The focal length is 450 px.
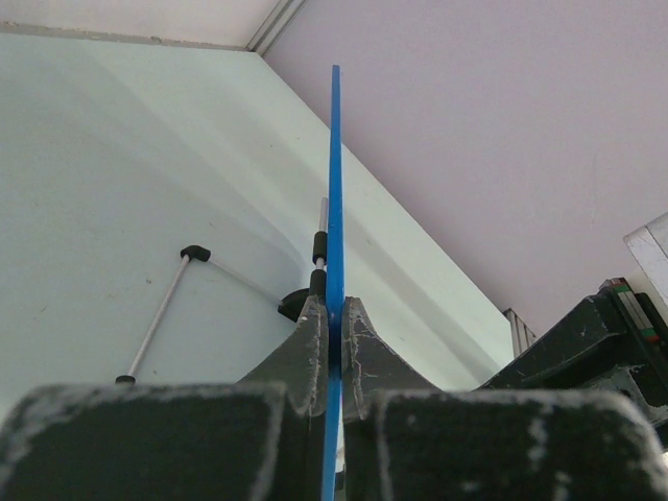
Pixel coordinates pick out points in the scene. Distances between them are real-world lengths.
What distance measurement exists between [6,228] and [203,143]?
25.5cm

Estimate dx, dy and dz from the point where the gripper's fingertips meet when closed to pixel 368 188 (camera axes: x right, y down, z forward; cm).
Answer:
(6.1, -12.9, 64.7)

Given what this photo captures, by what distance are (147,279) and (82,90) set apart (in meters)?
0.213

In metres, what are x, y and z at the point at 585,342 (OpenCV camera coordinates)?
(0.118, 0.043, 0.206)

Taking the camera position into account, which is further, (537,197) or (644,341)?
(537,197)

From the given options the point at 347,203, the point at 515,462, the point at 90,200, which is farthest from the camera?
the point at 347,203

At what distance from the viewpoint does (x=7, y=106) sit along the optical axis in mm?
343

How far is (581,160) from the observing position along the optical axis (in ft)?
2.539

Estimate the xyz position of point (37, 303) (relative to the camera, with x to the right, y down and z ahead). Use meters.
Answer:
(-0.175, 0.031, 0.267)

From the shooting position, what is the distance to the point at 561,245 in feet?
2.753

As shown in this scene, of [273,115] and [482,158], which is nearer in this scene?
[273,115]

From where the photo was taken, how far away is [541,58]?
2.407ft

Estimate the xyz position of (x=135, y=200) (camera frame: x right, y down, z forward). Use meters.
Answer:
(-0.165, -0.041, 0.376)

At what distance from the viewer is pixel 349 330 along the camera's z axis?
0.356 feet

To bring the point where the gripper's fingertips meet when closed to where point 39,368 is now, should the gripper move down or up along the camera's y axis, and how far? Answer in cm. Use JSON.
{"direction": "down", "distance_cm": 4.5}

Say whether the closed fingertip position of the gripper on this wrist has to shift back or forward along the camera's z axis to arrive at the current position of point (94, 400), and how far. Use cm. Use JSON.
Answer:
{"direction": "back", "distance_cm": 11.5}

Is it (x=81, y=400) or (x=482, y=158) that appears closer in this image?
(x=81, y=400)

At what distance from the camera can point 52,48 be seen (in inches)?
16.70

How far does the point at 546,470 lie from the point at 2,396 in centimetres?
27.2

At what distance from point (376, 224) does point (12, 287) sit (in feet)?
1.719

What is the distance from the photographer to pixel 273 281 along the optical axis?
0.437 meters

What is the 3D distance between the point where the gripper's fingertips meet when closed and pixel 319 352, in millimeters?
53

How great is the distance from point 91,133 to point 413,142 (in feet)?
1.918

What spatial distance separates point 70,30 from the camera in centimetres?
46.3

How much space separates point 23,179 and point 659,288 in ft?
1.222

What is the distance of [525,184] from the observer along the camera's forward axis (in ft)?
2.673

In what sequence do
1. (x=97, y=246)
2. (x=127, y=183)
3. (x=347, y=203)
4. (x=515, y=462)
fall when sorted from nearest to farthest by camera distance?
(x=515, y=462) < (x=97, y=246) < (x=127, y=183) < (x=347, y=203)
